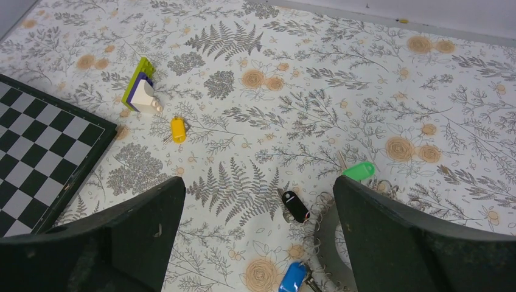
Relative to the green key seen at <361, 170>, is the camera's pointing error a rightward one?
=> No.
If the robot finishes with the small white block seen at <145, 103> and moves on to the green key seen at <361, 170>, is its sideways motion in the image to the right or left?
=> Right.
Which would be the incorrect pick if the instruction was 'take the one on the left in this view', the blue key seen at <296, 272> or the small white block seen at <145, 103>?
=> The blue key.
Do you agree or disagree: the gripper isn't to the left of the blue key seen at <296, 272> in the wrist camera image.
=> Disagree.
